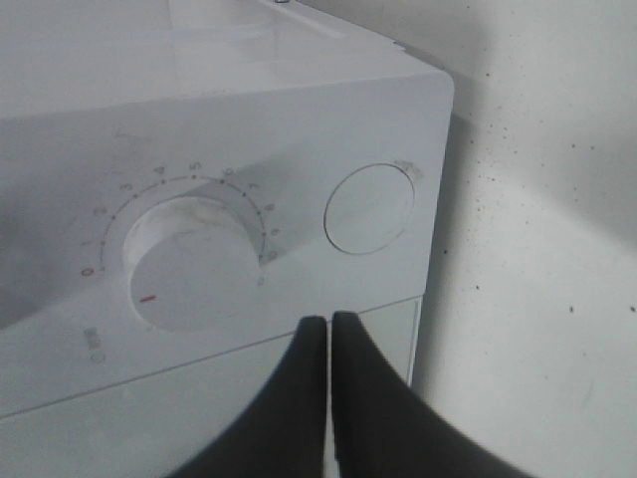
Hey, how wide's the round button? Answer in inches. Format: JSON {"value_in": 1.3}
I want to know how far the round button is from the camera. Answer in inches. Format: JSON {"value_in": 6.4}
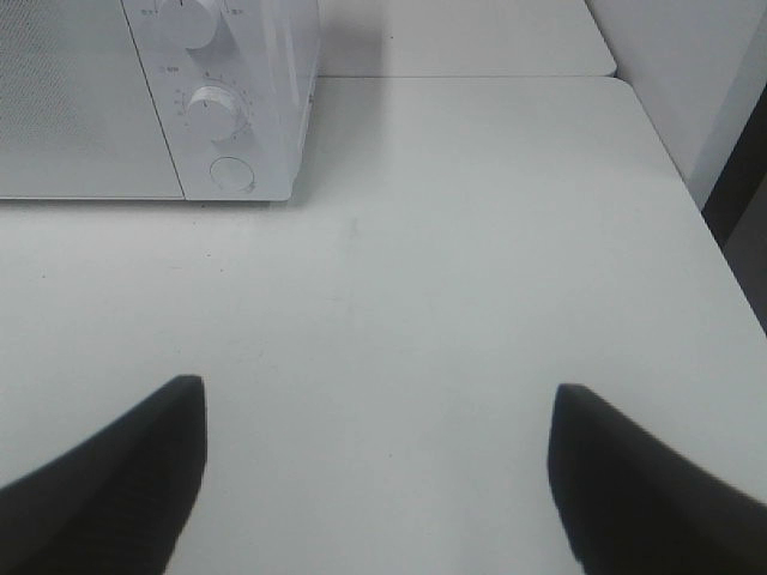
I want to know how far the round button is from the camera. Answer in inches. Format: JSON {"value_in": 19.5}
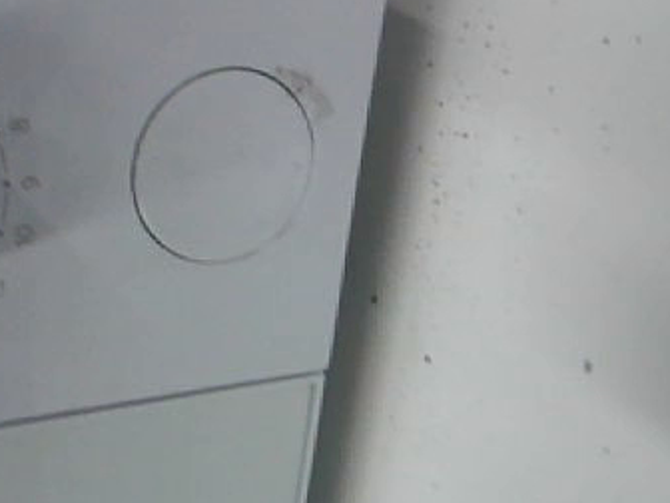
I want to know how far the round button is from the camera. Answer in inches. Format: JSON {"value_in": 6.7}
